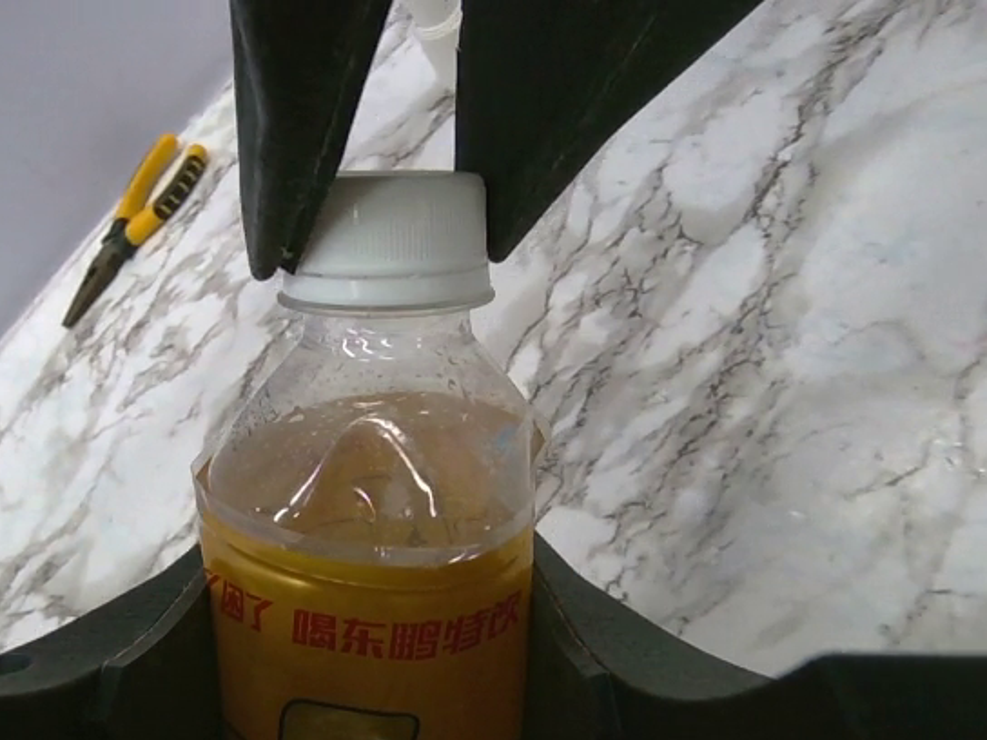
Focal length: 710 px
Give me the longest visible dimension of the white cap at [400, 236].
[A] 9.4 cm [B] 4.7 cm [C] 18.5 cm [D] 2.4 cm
D
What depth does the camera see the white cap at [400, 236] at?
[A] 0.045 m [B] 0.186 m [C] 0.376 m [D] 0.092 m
D
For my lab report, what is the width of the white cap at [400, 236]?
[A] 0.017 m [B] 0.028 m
A
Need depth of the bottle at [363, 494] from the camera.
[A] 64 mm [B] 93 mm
B
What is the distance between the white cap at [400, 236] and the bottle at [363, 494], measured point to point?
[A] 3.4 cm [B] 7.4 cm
A
